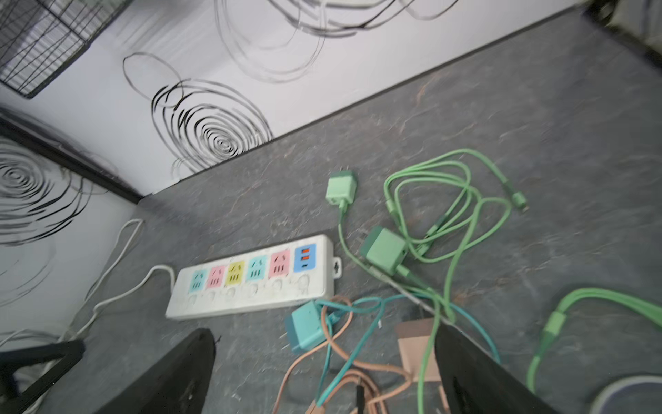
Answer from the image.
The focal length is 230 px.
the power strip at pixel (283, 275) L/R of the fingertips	left
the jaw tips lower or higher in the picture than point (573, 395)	higher
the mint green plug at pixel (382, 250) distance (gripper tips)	7.5 in
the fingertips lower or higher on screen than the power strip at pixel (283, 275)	lower
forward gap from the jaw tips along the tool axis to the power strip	7.2 in
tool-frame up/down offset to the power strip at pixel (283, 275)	5.2 in down
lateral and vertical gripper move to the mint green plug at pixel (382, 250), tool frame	2.6 in to the right / 3.1 in down
